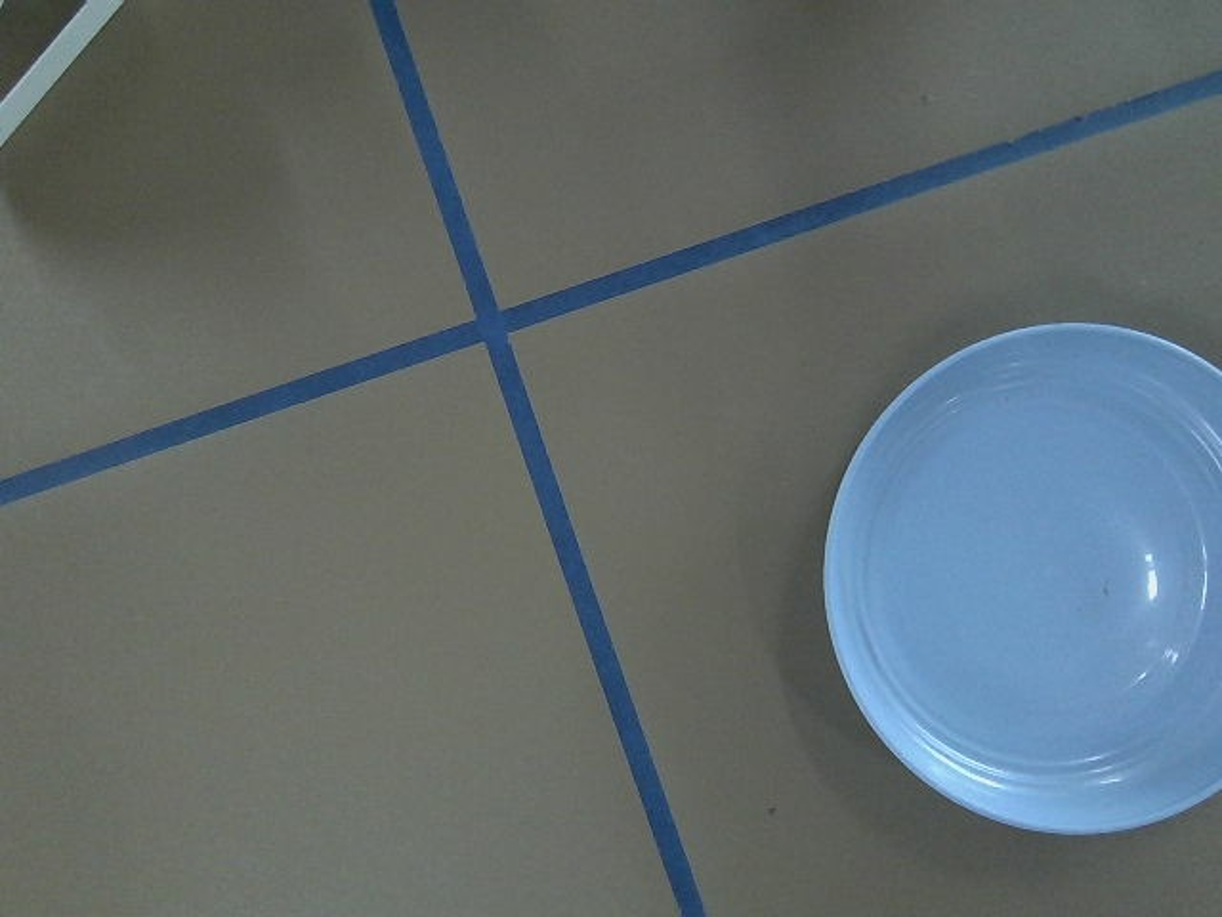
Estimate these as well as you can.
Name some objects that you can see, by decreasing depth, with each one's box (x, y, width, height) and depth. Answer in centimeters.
- light blue bowl: [825, 325, 397, 508]; 36.3 cm
- white strip: [0, 0, 122, 145]; 35.9 cm

